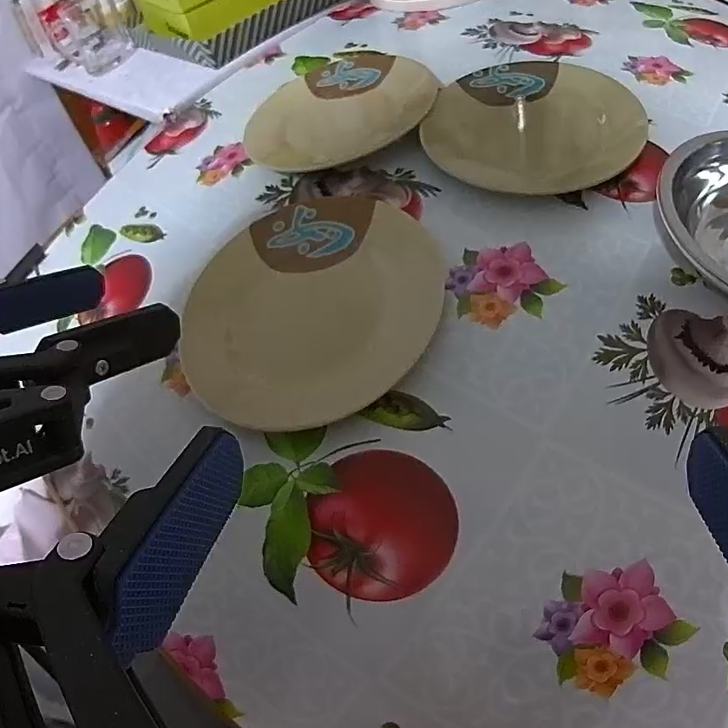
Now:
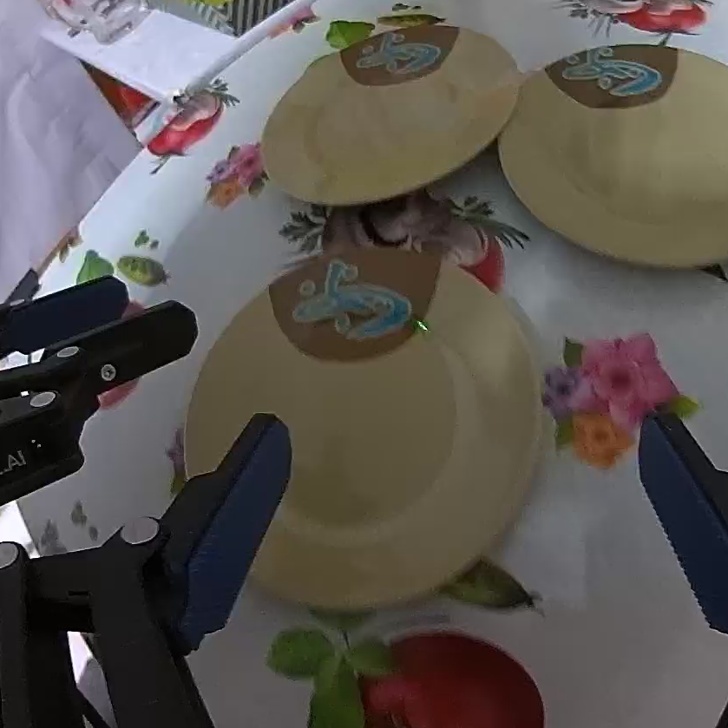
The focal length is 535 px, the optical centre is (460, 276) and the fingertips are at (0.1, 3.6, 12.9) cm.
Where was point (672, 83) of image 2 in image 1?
[553, 87]
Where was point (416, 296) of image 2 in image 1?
[357, 226]
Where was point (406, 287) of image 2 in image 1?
[351, 221]
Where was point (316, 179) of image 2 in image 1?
[286, 157]
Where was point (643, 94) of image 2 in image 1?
[530, 95]
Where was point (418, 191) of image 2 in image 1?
[361, 163]
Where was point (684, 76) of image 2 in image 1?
[562, 82]
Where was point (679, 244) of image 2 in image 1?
[549, 182]
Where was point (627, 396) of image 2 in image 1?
[510, 281]
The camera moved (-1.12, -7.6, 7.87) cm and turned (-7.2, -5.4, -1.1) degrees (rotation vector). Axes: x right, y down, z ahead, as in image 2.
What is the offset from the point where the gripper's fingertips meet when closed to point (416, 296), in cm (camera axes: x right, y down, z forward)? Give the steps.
Match in image 1: (357, 226)
Lens distortion: small
Corrected for the turn = (357, 226) rotated by (7.2, 5.4, 1.1) degrees = (409, 157)
Parallax in y = 157 − 296 = -139 px
Pixels from centre = 157 − 276 = -119 px
Depth = (focal length × move down − pixels from centre × move ahead) / parallax = (535 × (-7.6) − (-119) × 7.87) / (-139) = (-4066 − (-936.53)) / (-139) = -3129.47 / (-139) = 22.5 cm
Right of the camera = (x − centre x) × depth / focal length = (416 − 460) × 22.5 / 535 = -1.9 cm
Down from the camera = (y − centre y) × depth / focal length = (296 − 276) × 22.5 / 535 = 0.8 cm
From the fingertips = (right, down, depth) − fingertips = (-1.9, 0.8, 22.5) − (0.1, 3.6, 12.9) = (-2.0, -2.8, 9.6) cm
Would the fingertips close on that exact spot? no
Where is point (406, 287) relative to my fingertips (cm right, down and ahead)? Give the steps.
Match in image 1: (351, 221)
Lens distortion: small
Corrected for the turn = (351, 221) rotated by (7.2, 5.4, 1.1) degrees = (403, 151)
Parallax in y = 151 − 287 = -136 px
Pixels from centre = 151 − 276 = -125 px
Depth = (focal length × move down − pixels from centre × move ahead) / parallax = (535 × (-7.6) − (-125) × 7.87) / (-136) = (-4066 − (-983.75)) / (-136) = -3082.25 / (-136) = 22.7 cm
Right of the camera = (x − centre x) × depth / focal length = (406 − 460) × 22.7 / 535 = -2.3 cm
Down from the camera = (y − centre y) × depth / focal length = (287 − 276) × 22.7 / 535 = 0.5 cm
From the fingertips = (right, down, depth) − fingertips = (-2.3, 0.5, 22.7) − (0.1, 3.6, 12.9) = (-2.4, -3.1, 9.8) cm
Would the fingertips close on that exact spot? no
